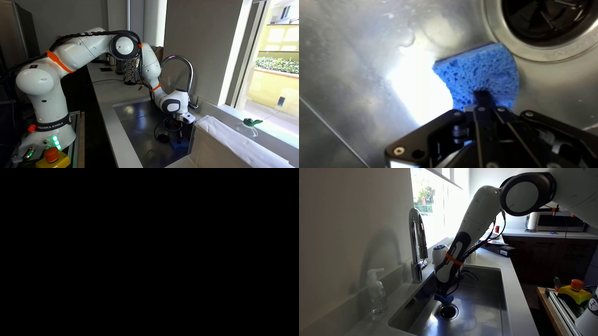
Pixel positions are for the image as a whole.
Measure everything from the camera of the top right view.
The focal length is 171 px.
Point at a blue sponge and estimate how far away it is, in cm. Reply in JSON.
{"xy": [481, 74], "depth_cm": 15.6}
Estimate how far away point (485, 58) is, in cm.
15.0
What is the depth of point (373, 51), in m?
0.173
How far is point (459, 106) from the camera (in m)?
0.170
